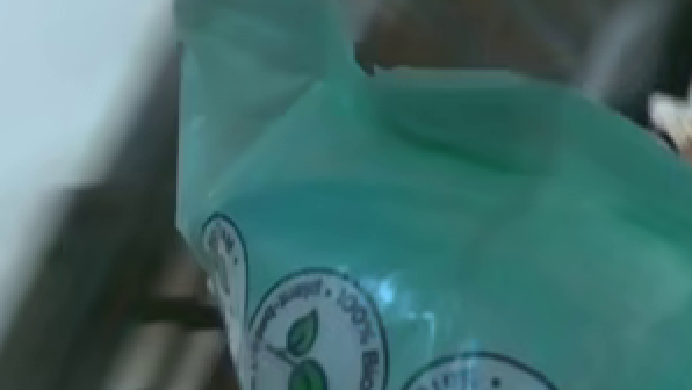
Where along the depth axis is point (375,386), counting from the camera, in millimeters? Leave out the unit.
63

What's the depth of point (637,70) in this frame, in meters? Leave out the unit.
0.402

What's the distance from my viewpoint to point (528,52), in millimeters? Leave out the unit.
369

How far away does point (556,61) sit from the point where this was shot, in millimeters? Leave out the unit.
388

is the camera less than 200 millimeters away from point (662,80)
No

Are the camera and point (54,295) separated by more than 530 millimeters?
No

